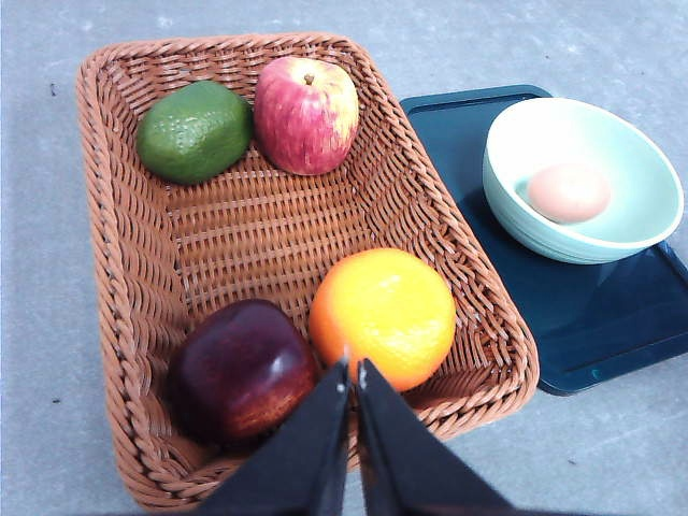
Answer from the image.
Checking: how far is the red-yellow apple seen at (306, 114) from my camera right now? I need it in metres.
0.304 metres.
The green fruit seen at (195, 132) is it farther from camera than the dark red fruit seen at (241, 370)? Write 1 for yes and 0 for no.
1
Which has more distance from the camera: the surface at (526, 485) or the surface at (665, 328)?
The surface at (665, 328).
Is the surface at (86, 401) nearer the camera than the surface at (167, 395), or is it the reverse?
The surface at (167, 395).
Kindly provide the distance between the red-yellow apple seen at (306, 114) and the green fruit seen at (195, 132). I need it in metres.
0.069 metres.
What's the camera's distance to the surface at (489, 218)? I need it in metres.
0.377 metres.
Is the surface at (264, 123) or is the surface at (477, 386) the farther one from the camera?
The surface at (264, 123).
